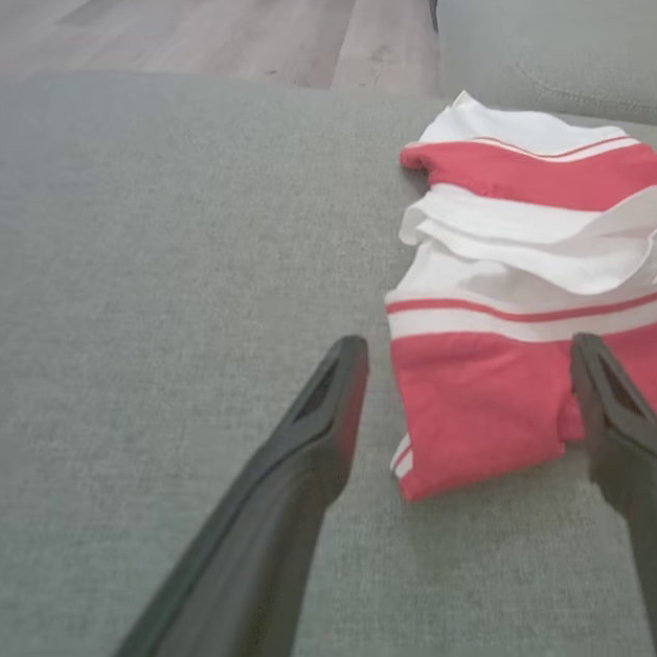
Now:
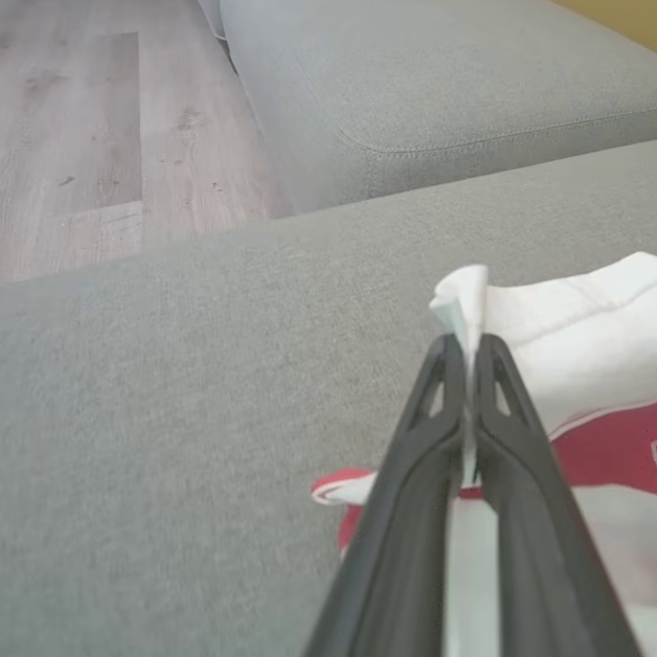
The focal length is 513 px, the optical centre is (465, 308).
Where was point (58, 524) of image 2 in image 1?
[232, 199]
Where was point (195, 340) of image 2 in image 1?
[362, 136]
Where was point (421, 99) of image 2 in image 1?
[598, 56]
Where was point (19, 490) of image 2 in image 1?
[211, 174]
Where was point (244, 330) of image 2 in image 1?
[401, 141]
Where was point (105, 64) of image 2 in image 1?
out of view
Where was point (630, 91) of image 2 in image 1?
out of view
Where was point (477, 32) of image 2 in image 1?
out of view
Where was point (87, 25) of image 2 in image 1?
out of view
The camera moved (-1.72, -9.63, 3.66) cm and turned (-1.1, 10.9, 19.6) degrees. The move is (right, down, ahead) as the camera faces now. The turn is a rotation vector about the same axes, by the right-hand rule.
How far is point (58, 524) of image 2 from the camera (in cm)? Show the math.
Match in image 1: (232, 199)
Lens distortion: too large to triangulate
Depth by eye ≈ 19.8 cm
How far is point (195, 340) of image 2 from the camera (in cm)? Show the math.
Match in image 1: (362, 136)
Lens distortion: small
Corrected for the turn = (362, 136) rotated by (1.1, -10.9, -19.6) degrees = (197, 178)
Parallax in y = 178 − 340 = -162 px
Pixels from centre = 178 − 308 = -130 px
Depth = (focal length × move down − pixels from centre × move ahead) ÷ parallax = (513 × (-9.63) − (-130) × 3.66) ÷ (-162) = (-4940.19 − (-475.8)) ÷ (-162) = -4464.39 ÷ (-162) = 27.6 cm
